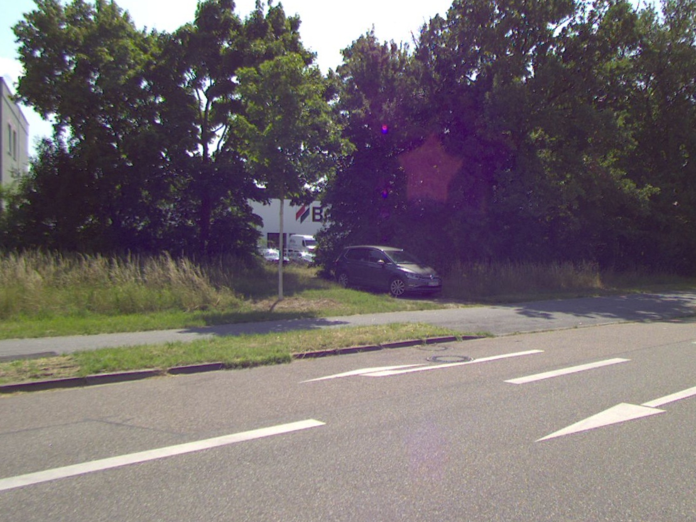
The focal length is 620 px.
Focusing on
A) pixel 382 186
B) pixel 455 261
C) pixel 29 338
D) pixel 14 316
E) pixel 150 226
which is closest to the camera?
pixel 29 338

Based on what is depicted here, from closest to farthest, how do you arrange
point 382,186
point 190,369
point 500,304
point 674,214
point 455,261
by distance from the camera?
point 190,369
point 500,304
point 455,261
point 382,186
point 674,214

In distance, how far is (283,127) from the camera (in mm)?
16149

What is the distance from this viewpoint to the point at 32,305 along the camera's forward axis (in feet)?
42.7

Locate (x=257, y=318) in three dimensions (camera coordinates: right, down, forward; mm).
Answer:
(-1959, 1230, 13850)

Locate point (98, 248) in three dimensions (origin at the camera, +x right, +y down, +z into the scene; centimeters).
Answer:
(-1039, -51, 2670)

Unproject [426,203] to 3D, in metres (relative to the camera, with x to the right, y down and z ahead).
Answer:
(3.31, -2.30, 25.93)

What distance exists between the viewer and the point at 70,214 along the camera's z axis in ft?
86.4

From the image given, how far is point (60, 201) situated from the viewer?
2645cm

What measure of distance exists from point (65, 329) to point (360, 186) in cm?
1878

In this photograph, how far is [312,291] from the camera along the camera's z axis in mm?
20065

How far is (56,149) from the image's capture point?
26.6 meters

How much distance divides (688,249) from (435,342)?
2947 cm

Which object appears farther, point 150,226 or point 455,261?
point 150,226

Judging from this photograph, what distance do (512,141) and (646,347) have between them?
17828 millimetres

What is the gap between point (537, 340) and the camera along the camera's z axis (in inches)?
469

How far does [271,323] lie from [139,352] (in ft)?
13.8

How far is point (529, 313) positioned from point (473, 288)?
17.1 feet

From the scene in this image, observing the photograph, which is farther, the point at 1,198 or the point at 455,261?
the point at 1,198

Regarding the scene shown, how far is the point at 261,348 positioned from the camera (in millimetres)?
9950

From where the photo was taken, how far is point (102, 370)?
830 cm

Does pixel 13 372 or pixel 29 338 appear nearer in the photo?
pixel 13 372

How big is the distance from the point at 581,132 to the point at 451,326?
24.8 meters
